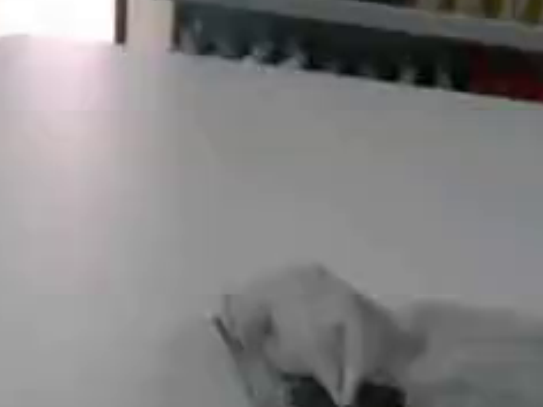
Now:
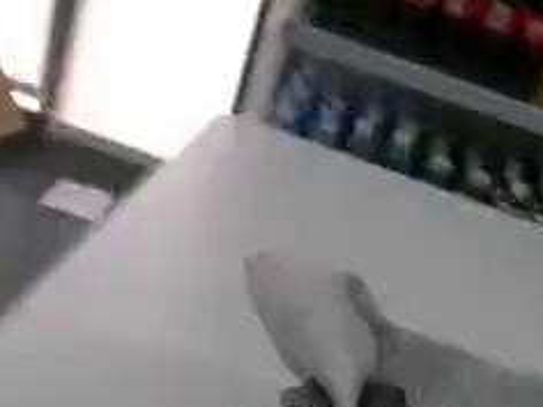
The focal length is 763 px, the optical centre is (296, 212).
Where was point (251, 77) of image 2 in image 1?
[128, 35]
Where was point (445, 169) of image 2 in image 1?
hidden
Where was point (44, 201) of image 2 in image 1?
out of view
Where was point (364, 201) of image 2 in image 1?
[154, 81]
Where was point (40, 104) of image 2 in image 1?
out of view
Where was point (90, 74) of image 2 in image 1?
out of view
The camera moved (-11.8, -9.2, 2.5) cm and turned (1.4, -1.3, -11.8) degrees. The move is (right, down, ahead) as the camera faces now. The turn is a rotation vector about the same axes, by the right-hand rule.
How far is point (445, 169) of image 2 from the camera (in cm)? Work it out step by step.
In image 1: hidden, so can't triangulate
Estimated depth ≈ 134.8 cm
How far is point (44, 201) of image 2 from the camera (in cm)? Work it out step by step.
In image 1: out of view, so can't triangulate
Estimated depth ≈ 187.4 cm
